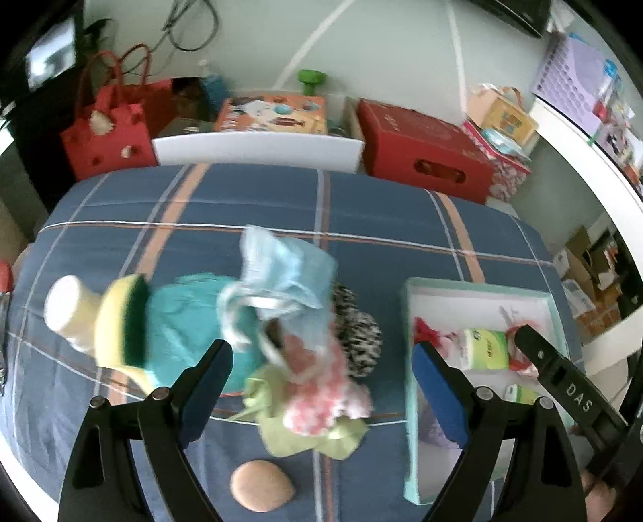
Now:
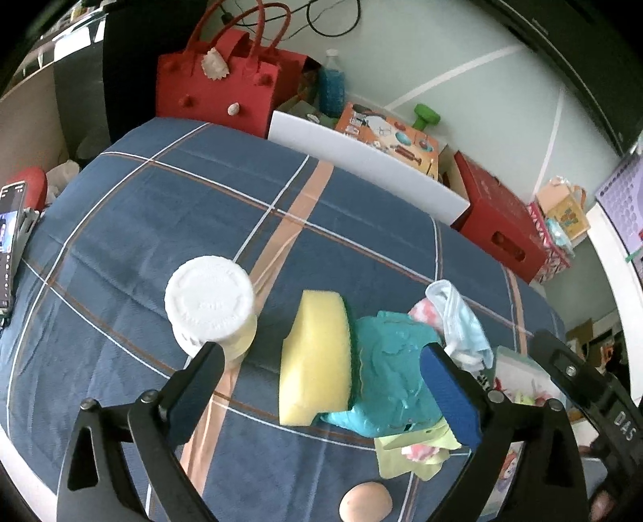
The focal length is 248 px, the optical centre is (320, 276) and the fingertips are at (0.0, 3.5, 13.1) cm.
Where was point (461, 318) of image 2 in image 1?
[276, 259]
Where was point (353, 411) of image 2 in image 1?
[148, 372]
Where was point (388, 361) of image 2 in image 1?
[167, 320]
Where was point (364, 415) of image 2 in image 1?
[153, 372]
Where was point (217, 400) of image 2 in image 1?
[117, 388]
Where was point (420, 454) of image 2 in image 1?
[306, 427]
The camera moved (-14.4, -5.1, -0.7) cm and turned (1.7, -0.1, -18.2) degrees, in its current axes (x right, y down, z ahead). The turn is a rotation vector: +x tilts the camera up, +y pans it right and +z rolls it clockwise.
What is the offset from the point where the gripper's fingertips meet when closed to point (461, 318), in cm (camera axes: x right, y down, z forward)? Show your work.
Same point in image 1: (276, 259)
Lens distortion: too large to triangulate
Depth ≈ 17.5 cm
Right of the camera ≈ 11.5 cm
Down from the camera ≈ 3.4 cm
Offset = (right, down, depth) - fingertips = (11.5, 3.4, 17.5) - (0.0, 3.5, 13.1) = (11.5, -0.1, 4.4) cm
Between the fingers? no
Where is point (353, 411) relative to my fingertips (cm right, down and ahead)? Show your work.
Same point in image 1: (148, 372)
Lens distortion: too large to triangulate
Depth ≈ 12.6 cm
Right of the camera ≈ 1.9 cm
Down from the camera ≈ 7.8 cm
Offset = (right, down, depth) - fingertips = (1.9, 7.8, 12.6) - (0.0, 3.5, 13.1) = (1.9, 4.3, -0.5) cm
Between the fingers? no
